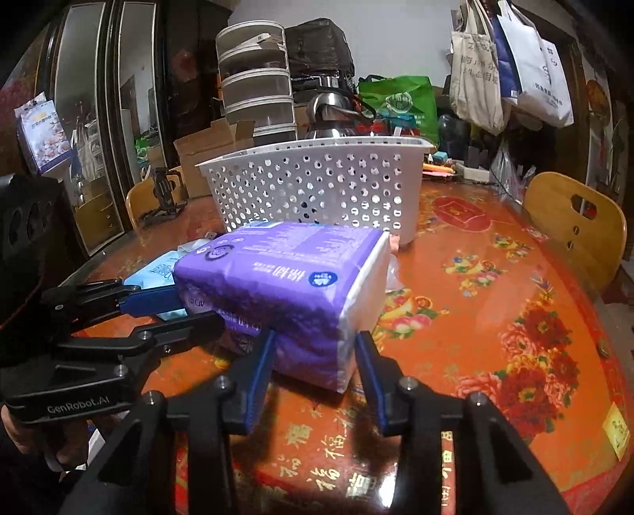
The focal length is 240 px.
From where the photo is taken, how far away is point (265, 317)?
0.118 m

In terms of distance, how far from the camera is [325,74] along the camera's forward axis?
873mm

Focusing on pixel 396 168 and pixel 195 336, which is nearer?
pixel 195 336

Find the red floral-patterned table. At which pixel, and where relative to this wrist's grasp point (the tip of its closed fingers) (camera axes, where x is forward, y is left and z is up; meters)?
(475, 317), offset (0.046, -0.139, -0.003)

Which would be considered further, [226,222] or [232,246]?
[226,222]

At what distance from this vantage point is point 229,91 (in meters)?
0.595

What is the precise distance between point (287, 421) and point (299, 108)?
1.196 meters

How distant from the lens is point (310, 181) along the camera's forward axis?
0.248m

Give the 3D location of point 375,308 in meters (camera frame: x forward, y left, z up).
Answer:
(0.146, -0.038, -0.022)

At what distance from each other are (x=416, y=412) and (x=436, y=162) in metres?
0.790

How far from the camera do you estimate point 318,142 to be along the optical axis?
1.331 ft

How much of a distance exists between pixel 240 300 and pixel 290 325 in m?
0.030

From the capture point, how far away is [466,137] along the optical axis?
2.888 ft

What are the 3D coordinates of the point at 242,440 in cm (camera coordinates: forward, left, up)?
(11.8, 4.4, -10.3)

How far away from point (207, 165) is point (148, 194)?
1.769ft

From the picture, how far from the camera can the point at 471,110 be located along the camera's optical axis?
0.583 metres

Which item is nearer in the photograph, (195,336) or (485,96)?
(195,336)

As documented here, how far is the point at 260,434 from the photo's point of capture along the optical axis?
12.2 centimetres
